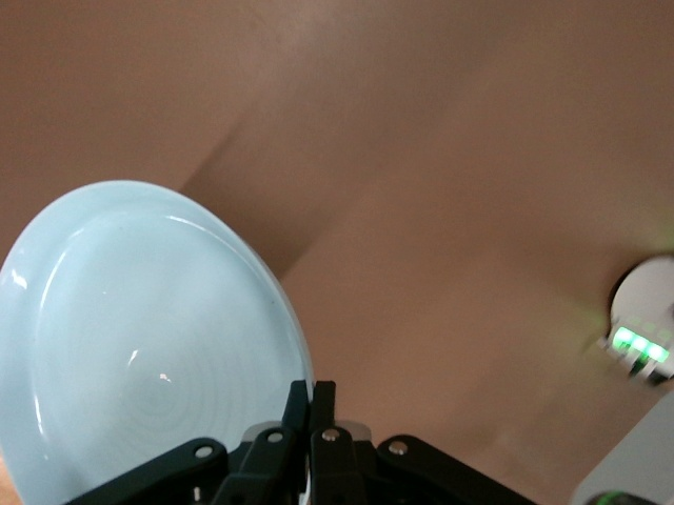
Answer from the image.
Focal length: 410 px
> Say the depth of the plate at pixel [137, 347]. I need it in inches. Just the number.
7.6
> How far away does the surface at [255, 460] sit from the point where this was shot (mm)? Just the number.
106
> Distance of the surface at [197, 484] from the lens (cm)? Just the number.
10.3
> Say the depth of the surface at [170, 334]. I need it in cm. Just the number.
18.7
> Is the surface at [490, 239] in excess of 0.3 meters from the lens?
yes
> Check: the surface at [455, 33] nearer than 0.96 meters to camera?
yes
